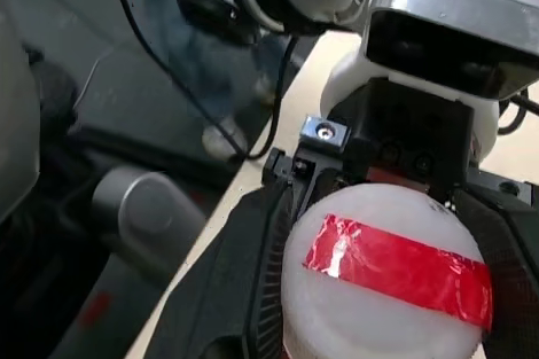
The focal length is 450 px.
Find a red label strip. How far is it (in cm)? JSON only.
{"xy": [427, 276], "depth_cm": 7.3}
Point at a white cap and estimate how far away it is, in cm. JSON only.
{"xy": [383, 354], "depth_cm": 7.2}
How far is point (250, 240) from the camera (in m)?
0.073
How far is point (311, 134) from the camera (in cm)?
13.0
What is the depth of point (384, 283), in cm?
7.3
